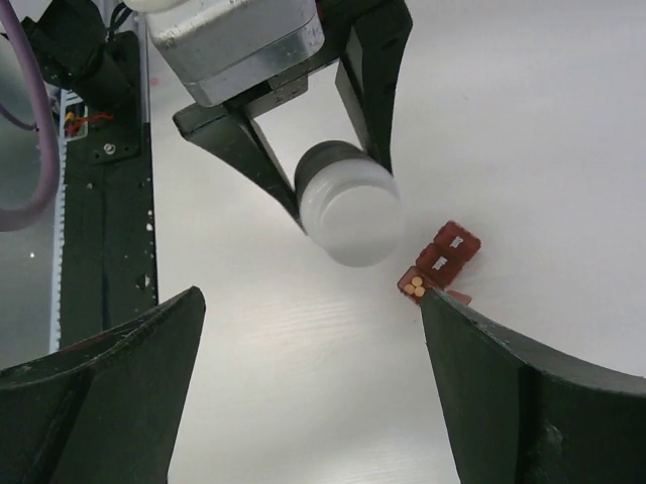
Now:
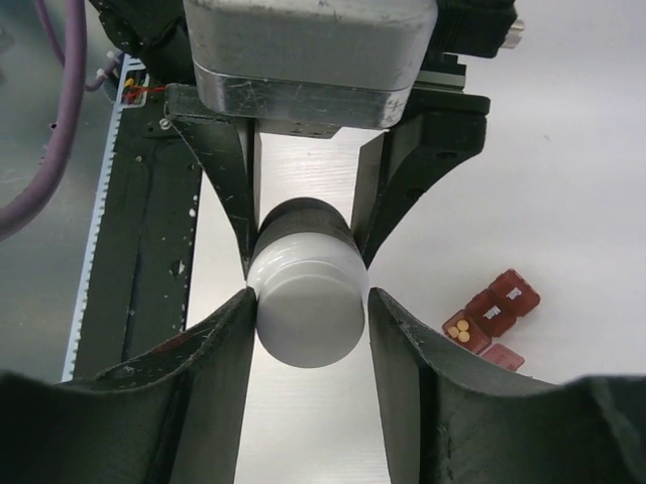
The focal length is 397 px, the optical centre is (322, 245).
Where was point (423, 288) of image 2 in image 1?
hidden
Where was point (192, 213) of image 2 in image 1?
[149, 227]
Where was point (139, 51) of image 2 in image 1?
[70, 83]
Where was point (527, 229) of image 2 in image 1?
[461, 183]
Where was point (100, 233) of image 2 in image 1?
[63, 263]
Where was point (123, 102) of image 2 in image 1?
[67, 135]
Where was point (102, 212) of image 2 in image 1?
[62, 242]
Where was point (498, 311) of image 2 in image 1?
[444, 260]
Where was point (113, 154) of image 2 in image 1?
[64, 187]
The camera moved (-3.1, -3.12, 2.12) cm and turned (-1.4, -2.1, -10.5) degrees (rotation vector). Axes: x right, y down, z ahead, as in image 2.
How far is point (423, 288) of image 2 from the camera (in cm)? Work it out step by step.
Same point in image 1: hidden, so can't triangulate
Depth ≈ 39.1 cm
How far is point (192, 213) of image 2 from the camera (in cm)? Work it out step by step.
Same point in image 1: (149, 227)
Lens distortion: small
Without the rotation = (149, 227) rotated by (1.4, 2.1, 10.5) degrees = (173, 188)
Shift in y = 188 - 213 = -25 px
Pixels from centre = 188 - 245 = -57 px
Depth = (focal length · move down - pixels from centre · move ahead) / shift = (397 · (-3.12) - (-57) · 2.12) / (-25) = (-1238.64 - (-120.84)) / (-25) = -1117.8 / (-25) = 44.7 cm
